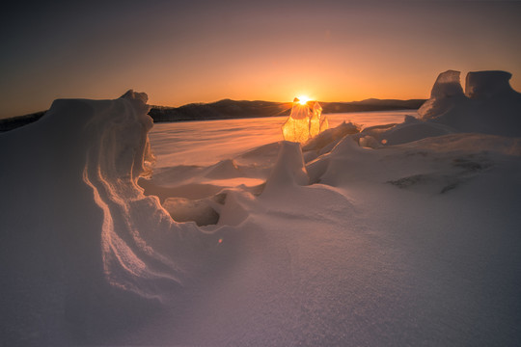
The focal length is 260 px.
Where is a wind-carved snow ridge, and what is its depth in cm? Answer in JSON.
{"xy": [127, 197], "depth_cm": 109.4}
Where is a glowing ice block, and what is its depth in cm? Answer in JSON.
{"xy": [304, 122], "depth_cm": 294.7}
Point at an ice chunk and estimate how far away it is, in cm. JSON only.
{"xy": [443, 95], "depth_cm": 228.9}
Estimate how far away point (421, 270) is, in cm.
84.2
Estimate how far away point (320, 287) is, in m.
0.831
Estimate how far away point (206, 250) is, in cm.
99.6
